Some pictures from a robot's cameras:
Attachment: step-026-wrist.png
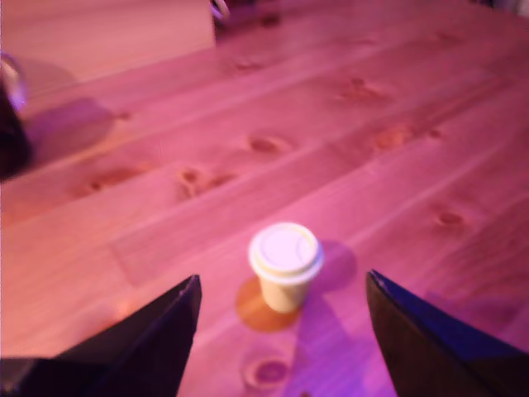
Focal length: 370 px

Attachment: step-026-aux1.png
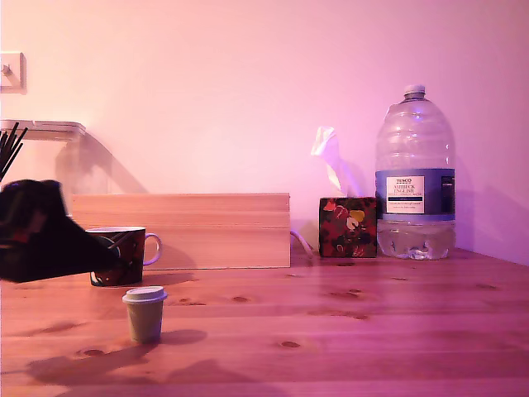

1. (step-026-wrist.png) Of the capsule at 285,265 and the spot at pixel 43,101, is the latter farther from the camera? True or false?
True
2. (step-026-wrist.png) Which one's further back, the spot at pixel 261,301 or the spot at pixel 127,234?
The spot at pixel 127,234
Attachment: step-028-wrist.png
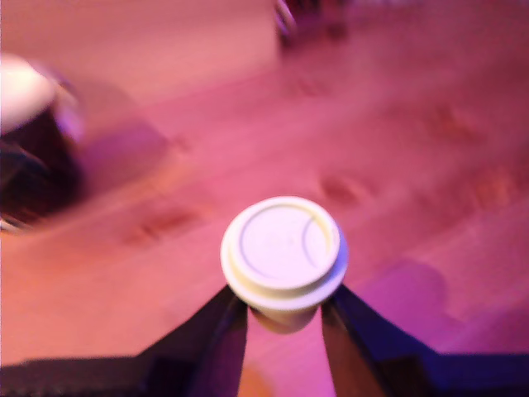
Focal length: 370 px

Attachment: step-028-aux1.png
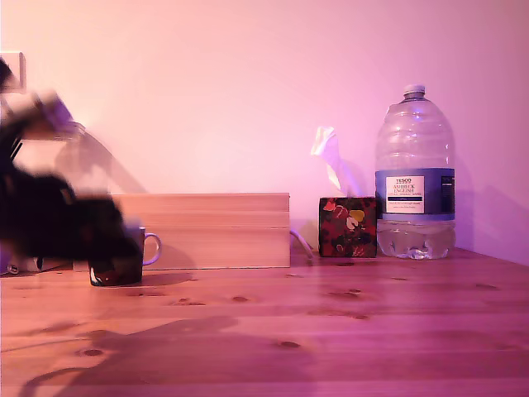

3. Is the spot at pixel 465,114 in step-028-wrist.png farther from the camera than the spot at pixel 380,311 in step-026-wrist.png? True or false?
True
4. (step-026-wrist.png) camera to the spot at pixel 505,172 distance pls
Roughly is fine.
~306 mm
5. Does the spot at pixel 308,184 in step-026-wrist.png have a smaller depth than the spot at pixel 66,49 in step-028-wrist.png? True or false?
True
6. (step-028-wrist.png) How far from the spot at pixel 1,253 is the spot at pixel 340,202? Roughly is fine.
~229 mm
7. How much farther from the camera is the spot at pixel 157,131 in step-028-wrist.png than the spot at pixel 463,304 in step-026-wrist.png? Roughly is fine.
115 mm
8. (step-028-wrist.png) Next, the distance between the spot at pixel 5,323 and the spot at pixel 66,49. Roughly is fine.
~257 mm
